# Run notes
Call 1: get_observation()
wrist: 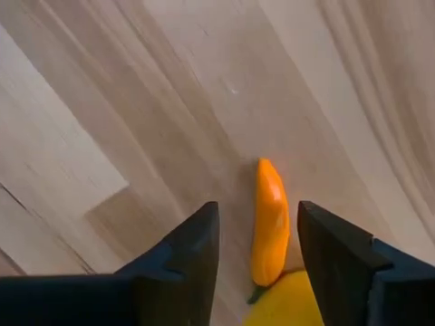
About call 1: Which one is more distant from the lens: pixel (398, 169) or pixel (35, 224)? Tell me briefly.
Pixel (35, 224), I'd say.
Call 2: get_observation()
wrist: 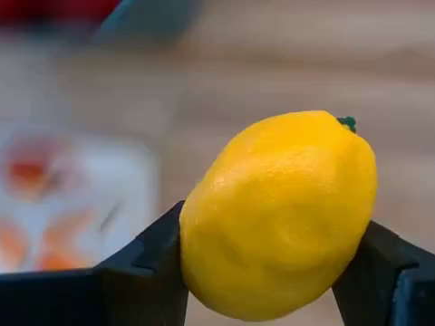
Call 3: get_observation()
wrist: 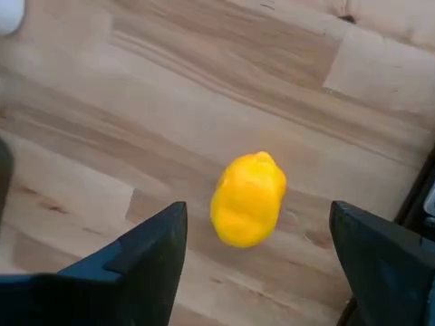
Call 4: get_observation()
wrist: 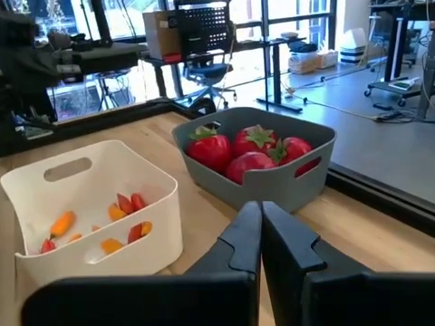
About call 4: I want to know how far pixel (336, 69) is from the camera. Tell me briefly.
487.3 cm or so.
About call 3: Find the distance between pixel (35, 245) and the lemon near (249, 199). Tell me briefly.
It's about 23.6 cm.
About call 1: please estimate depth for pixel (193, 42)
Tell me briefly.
Pixel (193, 42) sits about 11.2 cm away.
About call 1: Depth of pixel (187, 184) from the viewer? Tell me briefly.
I'd estimate 13.3 cm.
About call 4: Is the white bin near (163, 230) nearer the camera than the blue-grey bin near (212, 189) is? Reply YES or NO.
YES
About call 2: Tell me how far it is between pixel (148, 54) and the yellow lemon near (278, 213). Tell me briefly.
I'd say 19.5 cm.
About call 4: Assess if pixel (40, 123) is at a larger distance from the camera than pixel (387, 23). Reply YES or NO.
NO
